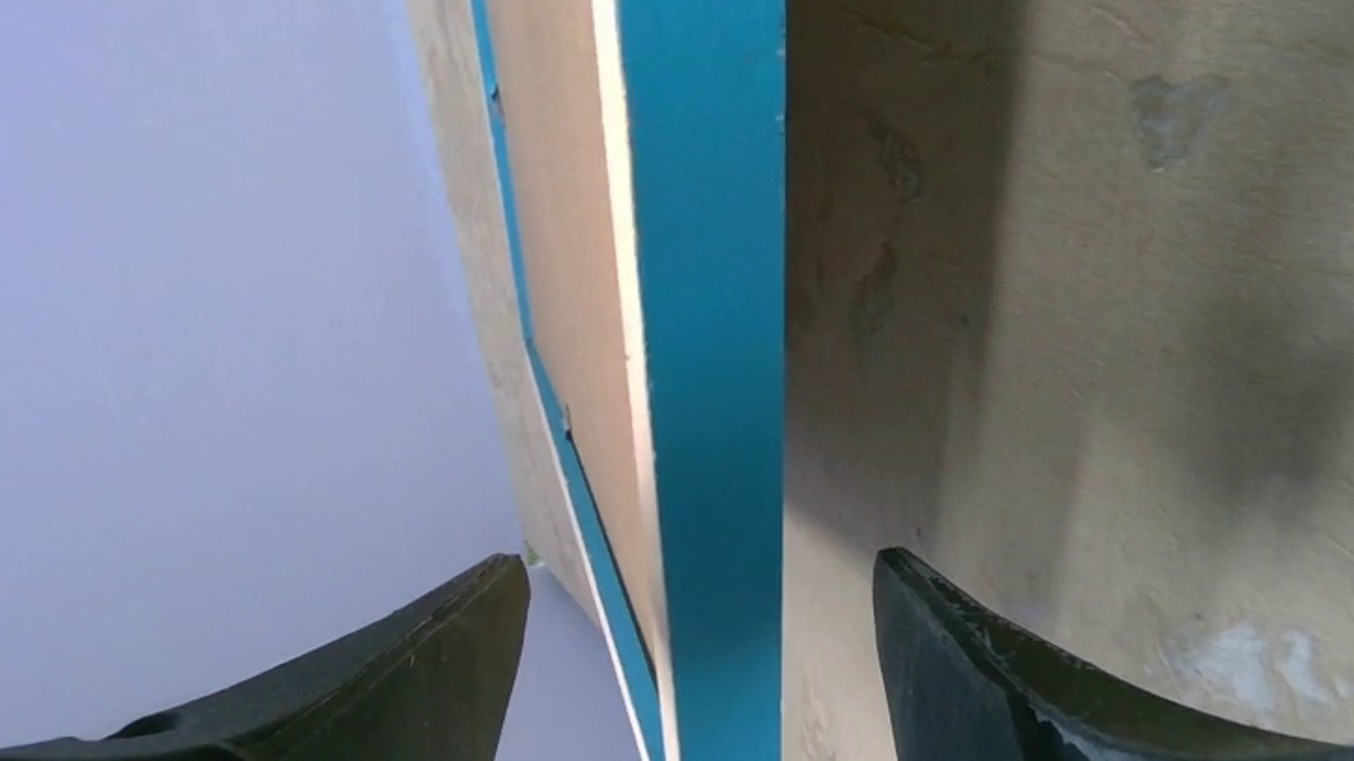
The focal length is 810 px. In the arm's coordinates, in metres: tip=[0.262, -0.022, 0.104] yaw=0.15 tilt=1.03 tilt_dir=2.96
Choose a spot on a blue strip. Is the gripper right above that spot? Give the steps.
Blue strip: pixel (700, 25)
Where the gripper would land: (1030, 438)
Offset right in the picture ≈ 0.013 m, ignoring height (the point only appears left of the landing spot because of the viewpoint)
Offset up in the picture ≈ 0.091 m
Picture right, in the arm's axes = (cos(yaw), sin(yaw)) = (cos(0.15), sin(0.15)) = (0.989, 0.149)
Picture up, in the arm's axes = (-sin(yaw), cos(yaw)) = (-0.149, 0.989)
Move = offset right × picture right + offset up × picture up = 0.013 × (0.989, 0.149) + 0.091 × (-0.149, 0.989) = (-0.001, 0.092) m
New position = tip + move = (0.262, -0.022) + (-0.001, 0.092) = (0.261, 0.070) m
Length of the move = √((-0.001)² + 0.092²) = 0.092 m
Lined up (within 0.02 m)? 0.092 ≥ 0.02, so no
